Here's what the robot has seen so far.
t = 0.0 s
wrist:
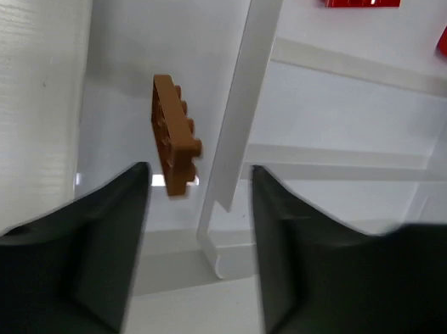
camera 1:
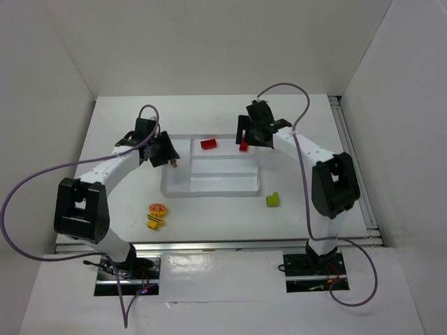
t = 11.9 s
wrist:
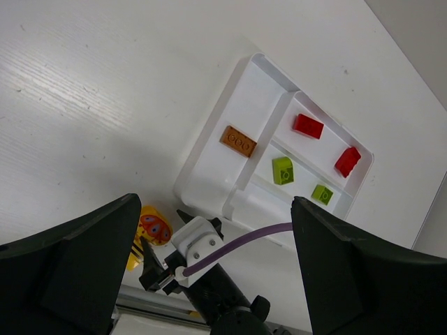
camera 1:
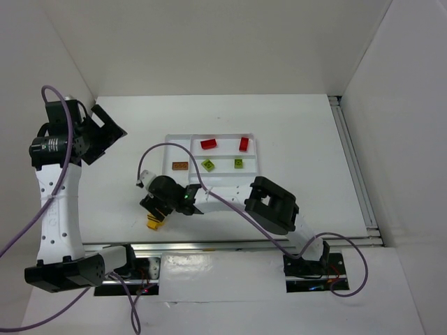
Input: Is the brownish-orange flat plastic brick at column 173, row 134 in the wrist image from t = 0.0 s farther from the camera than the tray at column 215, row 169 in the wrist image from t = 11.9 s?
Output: No
